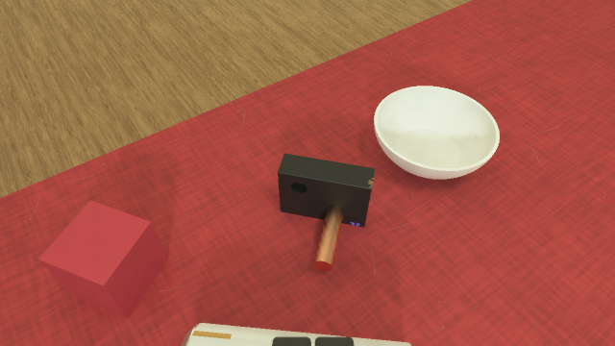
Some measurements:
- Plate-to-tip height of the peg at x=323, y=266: 5.1 cm
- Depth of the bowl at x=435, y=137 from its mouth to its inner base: 3.3 cm
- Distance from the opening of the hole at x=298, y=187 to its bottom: 0.8 cm
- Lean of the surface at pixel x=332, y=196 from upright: 0 degrees
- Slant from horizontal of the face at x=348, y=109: 0 degrees
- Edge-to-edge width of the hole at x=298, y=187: 1.2 cm
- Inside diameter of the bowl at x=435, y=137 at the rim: 10.1 cm
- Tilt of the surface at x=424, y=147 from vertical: 90 degrees
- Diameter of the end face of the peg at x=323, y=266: 1.4 cm
